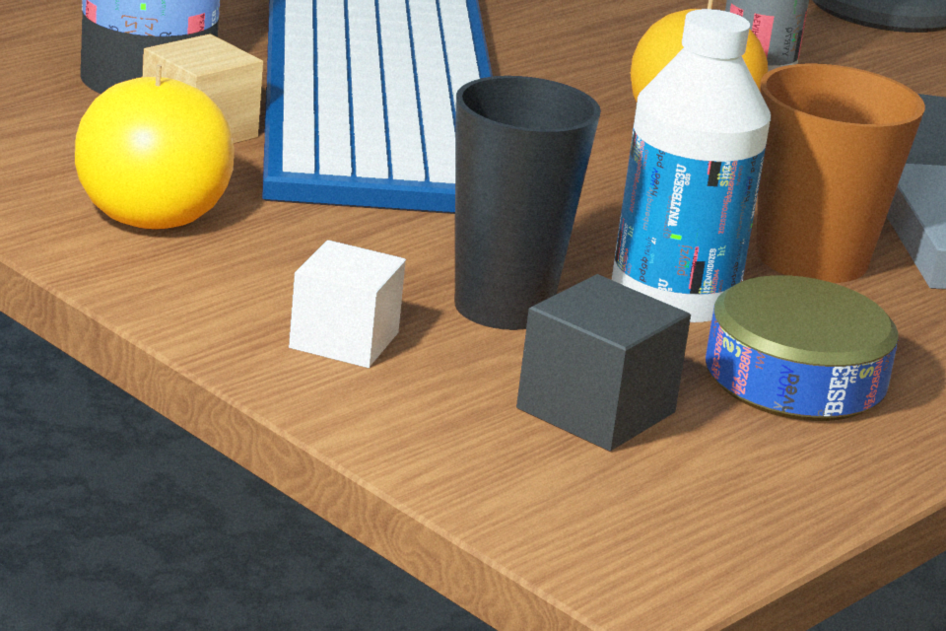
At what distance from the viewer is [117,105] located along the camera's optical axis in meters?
1.151

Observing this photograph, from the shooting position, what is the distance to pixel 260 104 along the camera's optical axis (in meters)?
1.345

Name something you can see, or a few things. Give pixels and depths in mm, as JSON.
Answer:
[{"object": "can", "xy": [801, 347], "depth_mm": 1065}]

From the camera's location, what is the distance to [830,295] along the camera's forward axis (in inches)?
43.97

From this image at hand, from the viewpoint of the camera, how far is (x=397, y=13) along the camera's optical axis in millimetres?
1451

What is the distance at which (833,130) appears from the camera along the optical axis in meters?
1.162

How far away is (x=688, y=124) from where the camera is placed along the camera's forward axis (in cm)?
111.2

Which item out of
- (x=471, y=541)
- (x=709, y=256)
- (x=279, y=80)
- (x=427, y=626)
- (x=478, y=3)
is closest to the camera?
(x=471, y=541)

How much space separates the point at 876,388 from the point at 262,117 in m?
0.411

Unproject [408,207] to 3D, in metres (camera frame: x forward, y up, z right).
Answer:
(1.234, 0.056, -0.033)

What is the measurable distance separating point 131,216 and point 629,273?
242 mm

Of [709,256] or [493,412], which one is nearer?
[493,412]

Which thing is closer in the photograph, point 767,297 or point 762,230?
point 767,297

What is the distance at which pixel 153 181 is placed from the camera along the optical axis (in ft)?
3.755

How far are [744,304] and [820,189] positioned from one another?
110mm

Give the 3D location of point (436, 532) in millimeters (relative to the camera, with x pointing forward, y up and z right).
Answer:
(966, -88, -15)

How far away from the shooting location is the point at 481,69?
1.389 m

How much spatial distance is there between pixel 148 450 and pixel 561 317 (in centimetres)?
120.4
